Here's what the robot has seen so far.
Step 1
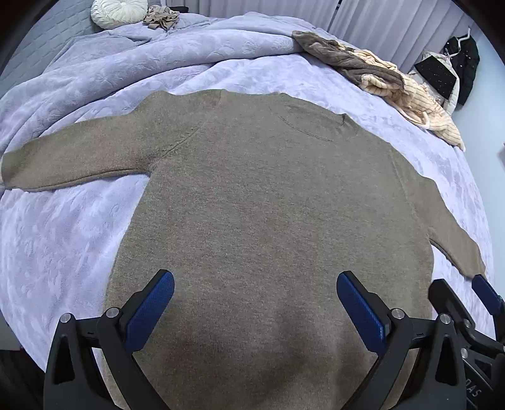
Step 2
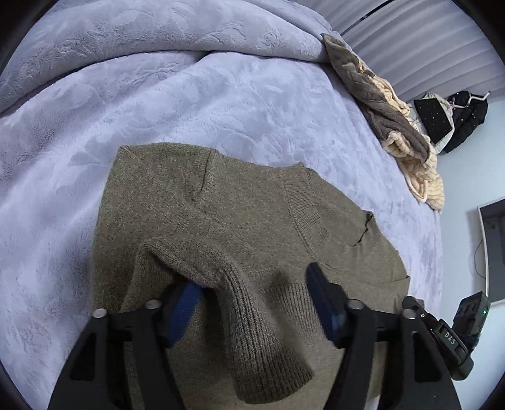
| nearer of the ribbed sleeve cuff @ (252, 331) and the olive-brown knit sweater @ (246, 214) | ribbed sleeve cuff |
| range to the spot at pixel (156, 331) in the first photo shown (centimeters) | 13.4 |
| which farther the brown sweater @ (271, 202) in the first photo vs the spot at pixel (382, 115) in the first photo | spot at pixel (382, 115) in the first photo |
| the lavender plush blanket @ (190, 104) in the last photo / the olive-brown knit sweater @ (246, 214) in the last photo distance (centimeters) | 11.8 |
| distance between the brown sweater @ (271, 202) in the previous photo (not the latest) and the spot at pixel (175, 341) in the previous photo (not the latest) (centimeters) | 17.1 |
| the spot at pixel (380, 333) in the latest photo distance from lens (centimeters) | 5.8 |
